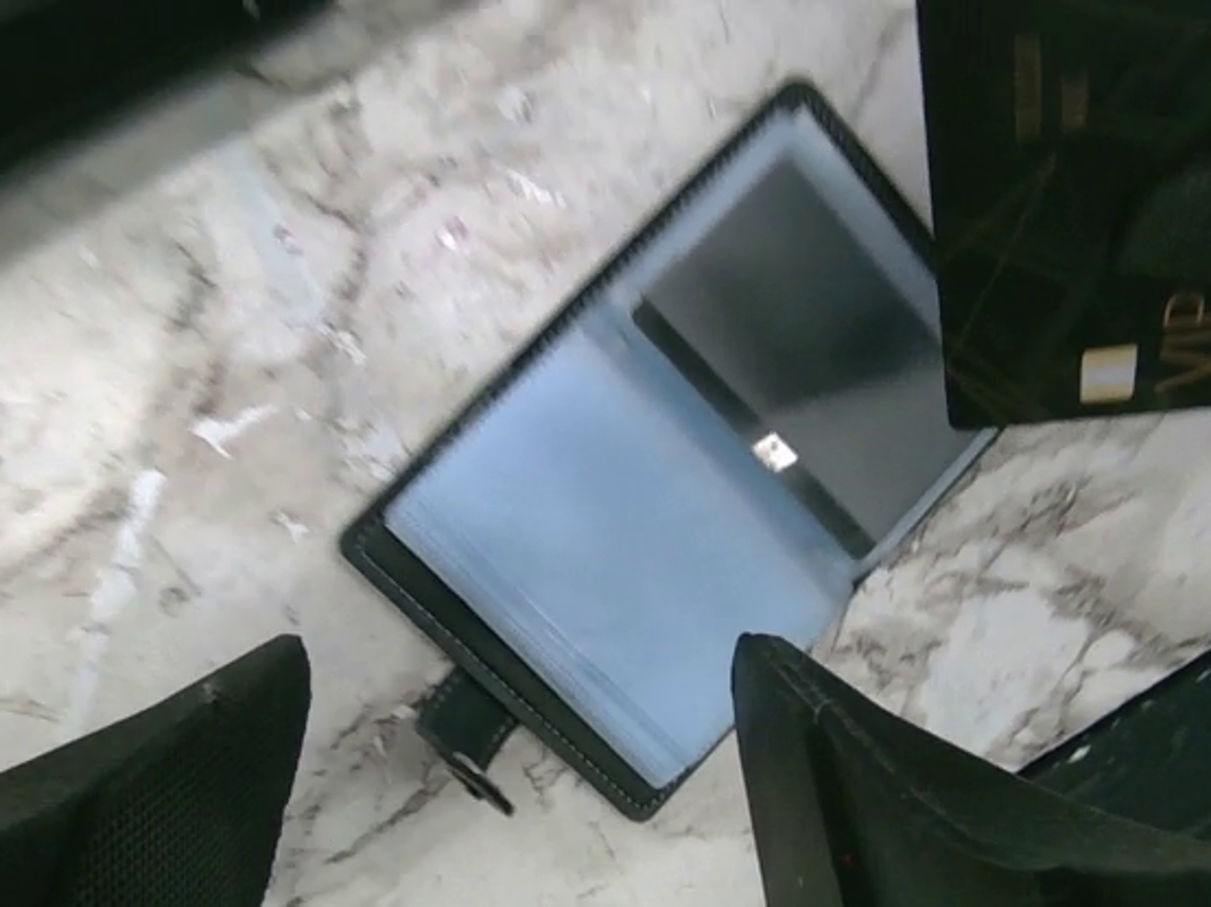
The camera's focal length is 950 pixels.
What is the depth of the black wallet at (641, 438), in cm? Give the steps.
True span ≈ 10.4 cm
Edges: (536, 336), (832, 625)
Span in pixels = √((832 − 536)² + (625 − 336)²) = 414 px
Depth = focal length × true span ÷ span in pixels = 950 × 10.4 ÷ 414 = 23.9 cm
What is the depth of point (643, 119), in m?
0.23
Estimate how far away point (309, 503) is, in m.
0.21
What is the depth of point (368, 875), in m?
0.23
